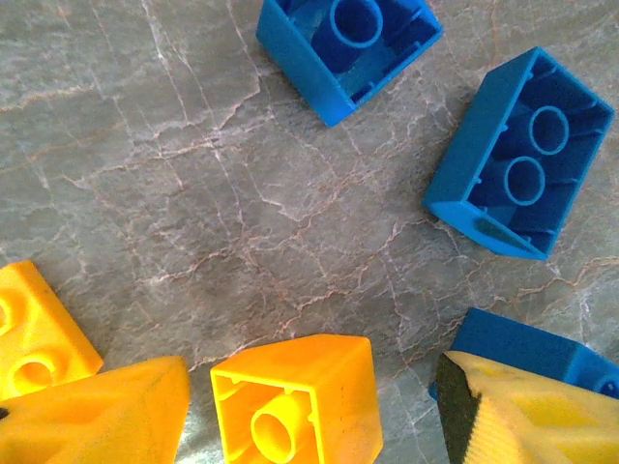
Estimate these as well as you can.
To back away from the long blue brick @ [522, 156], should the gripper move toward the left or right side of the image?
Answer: left
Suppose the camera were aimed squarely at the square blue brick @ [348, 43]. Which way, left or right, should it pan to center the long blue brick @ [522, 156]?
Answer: right
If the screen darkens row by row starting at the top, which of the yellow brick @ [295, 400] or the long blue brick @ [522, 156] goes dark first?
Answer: the long blue brick
